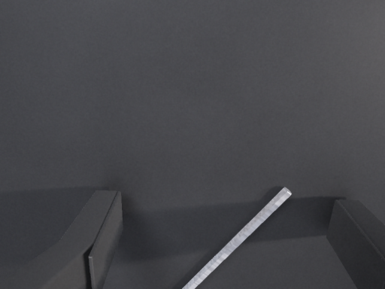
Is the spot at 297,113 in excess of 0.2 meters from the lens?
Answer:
no
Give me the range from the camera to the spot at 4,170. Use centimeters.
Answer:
Close to 11.2 centimeters.
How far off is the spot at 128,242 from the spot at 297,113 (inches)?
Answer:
Best guess: 3.2 inches.
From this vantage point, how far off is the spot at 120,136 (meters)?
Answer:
Approximately 0.106 meters.
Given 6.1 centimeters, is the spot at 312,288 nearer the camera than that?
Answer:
no
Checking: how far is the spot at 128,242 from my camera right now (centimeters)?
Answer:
Depth: 12.3 centimeters.
